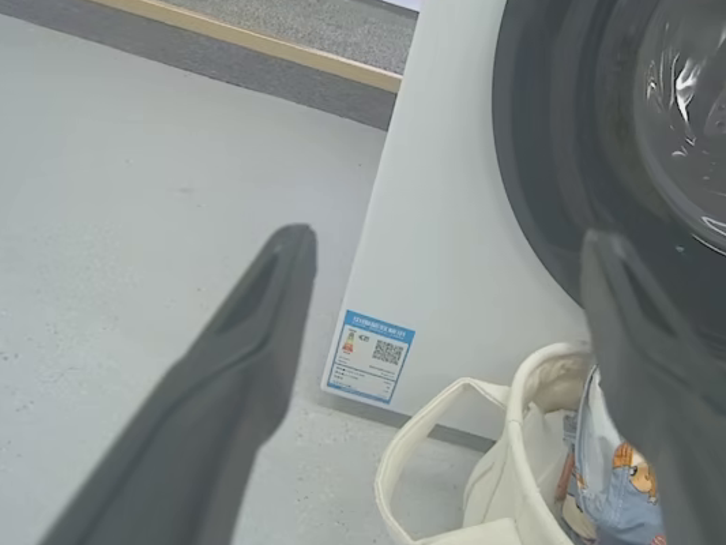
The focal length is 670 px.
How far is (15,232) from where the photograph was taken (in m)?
0.866

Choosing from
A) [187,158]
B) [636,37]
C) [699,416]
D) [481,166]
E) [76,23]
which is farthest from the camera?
[76,23]

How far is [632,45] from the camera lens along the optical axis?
1.435 ft

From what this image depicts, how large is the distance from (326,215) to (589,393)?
0.571 m

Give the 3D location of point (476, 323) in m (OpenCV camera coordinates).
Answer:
(0.102, 0.047, 0.618)

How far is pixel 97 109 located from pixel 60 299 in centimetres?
44.8

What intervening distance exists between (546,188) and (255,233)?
0.543m

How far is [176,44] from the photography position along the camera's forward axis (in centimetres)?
130.0

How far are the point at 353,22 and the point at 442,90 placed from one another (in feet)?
3.030

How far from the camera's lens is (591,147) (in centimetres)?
47.9

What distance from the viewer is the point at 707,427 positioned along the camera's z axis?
6.9 centimetres

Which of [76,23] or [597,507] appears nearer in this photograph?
[597,507]

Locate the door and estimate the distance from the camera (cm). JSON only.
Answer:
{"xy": [553, 109], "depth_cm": 46.0}

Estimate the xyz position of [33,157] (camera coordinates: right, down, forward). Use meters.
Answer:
(-0.456, -0.163, 0.991)

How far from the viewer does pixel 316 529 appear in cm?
64.5

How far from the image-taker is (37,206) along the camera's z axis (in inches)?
35.82

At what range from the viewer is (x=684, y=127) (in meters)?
0.485

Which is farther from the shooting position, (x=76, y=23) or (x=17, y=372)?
(x=76, y=23)
